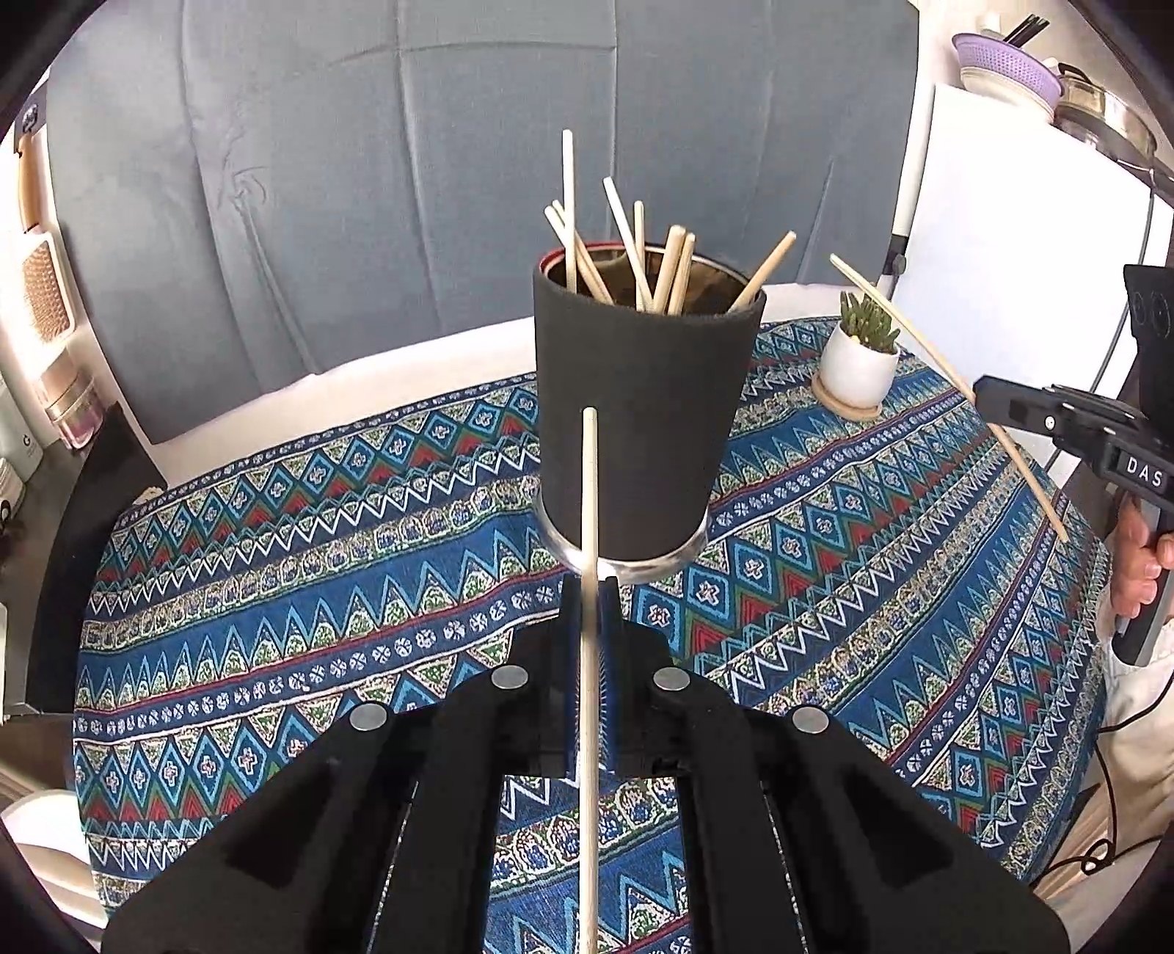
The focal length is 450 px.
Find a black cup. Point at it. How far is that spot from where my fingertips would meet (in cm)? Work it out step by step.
Where the fingertips would meet: at (584, 596), depth ~ 13.1 cm
Black cup: at (662, 379), depth ~ 17.4 cm
Forward = object depth - fingertip depth = 17.4 - 13.1 = 4.3 cm
Right of the fingertips ~ 3.1 cm
Down from the fingertips ~ -7.4 cm
Distance = sqrt(forward**2 + right**2 + down**2) = sqrt(4.3**2 + 3.1**2 + (-7.4)**2) = 9.1 cm
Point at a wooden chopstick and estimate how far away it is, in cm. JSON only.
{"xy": [748, 293], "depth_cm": 17.3}
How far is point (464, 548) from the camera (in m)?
0.279
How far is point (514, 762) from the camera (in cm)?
6.7
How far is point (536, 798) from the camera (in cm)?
17.5
